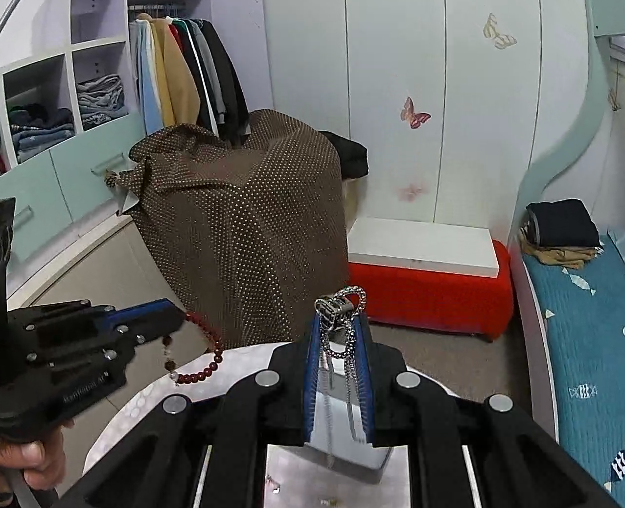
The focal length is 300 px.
As seen in the photo, which lies farther from the camera: pixel 232,99 or pixel 134,176?
1) pixel 134,176
2) pixel 232,99
2
Is the distance from the camera to pixel 116,80 smaller than the distance from the camera to pixel 298,79?
1) No
2) Yes
2
Say which is more distant from the camera: pixel 103,146 or pixel 425,357.
1) pixel 103,146
2) pixel 425,357
2
Could you work out the distance between pixel 298,79 and pixel 425,357?
1) 274 cm
2) 130 cm
2
Say how far pixel 232,99 is from pixel 103,146.
1) 58 cm
2) 37 cm
1
